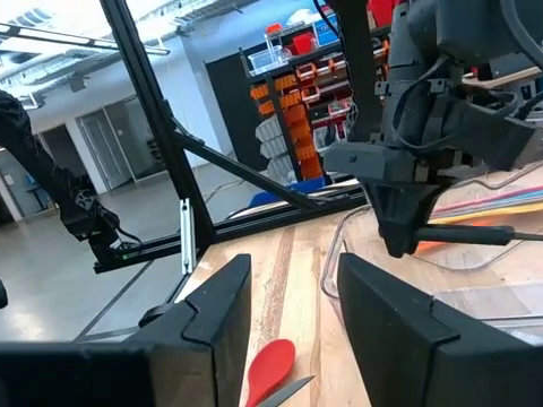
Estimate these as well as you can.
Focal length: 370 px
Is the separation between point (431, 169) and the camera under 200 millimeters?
nope
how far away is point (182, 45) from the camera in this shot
4900 millimeters
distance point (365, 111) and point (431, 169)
314 millimeters
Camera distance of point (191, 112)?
5124 millimeters
